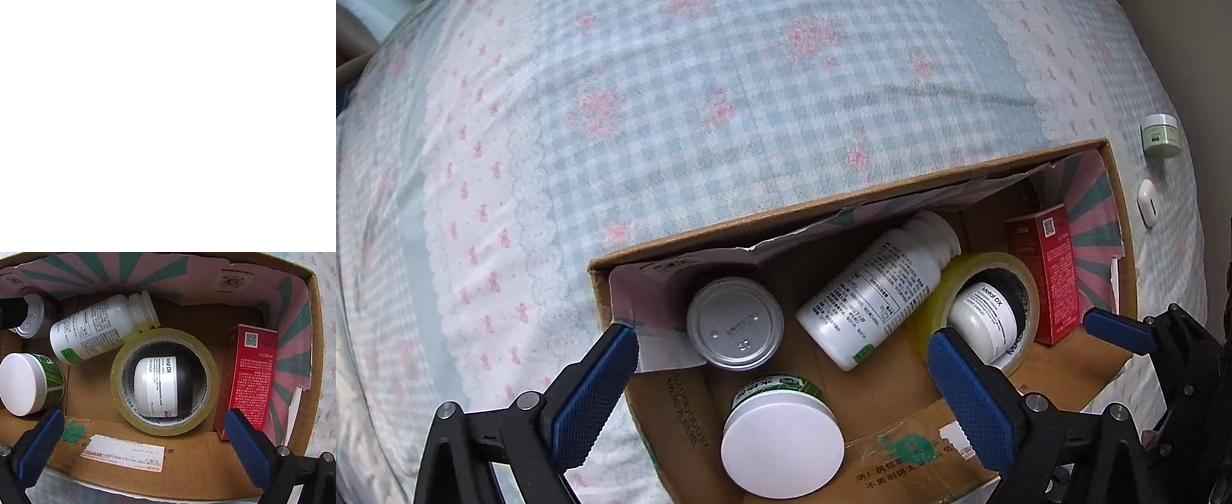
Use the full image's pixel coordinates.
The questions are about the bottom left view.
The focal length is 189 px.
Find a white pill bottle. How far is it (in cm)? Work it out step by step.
Position in the image: (100, 331)
Edge pixels: (93, 304), (113, 349)
Apparent span = √((113 - 93)² + (349 - 304)²) = 49 px
True span ≈ 4.6 cm
Depth = focal length · true span / apparent span = 189 · 4.6 / 49 = 17.7 cm
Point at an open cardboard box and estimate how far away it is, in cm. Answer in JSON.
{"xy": [152, 475], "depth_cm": 11.7}
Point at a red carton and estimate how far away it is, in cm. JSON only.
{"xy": [250, 383], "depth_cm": 14.3}
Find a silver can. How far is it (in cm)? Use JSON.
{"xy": [33, 320], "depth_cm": 18.0}
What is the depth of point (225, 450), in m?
0.143
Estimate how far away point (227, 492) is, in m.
0.095
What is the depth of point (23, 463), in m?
0.061
